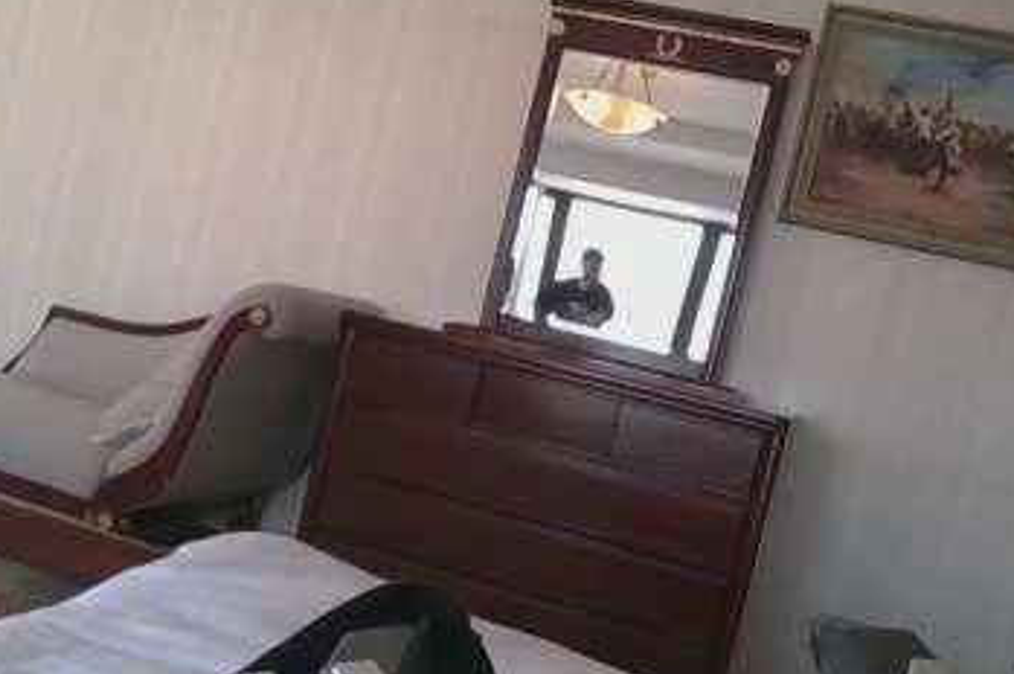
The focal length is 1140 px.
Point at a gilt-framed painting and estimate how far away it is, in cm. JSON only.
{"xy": [951, 140], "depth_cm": 307.8}
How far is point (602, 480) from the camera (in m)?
2.82
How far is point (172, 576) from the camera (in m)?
1.19
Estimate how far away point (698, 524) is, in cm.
276.6
